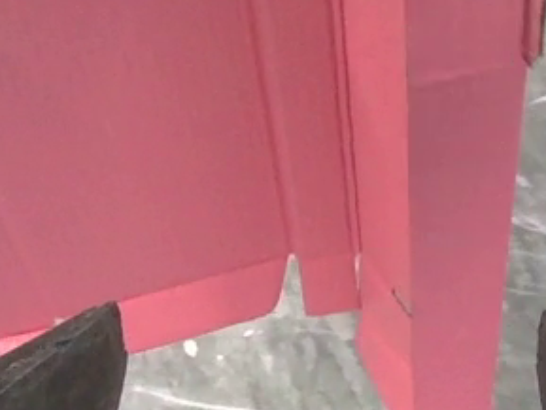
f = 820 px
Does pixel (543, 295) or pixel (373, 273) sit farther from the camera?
pixel (543, 295)

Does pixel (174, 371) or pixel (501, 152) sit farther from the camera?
pixel (174, 371)

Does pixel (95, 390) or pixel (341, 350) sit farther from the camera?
pixel (341, 350)

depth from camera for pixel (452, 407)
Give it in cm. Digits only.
22.5

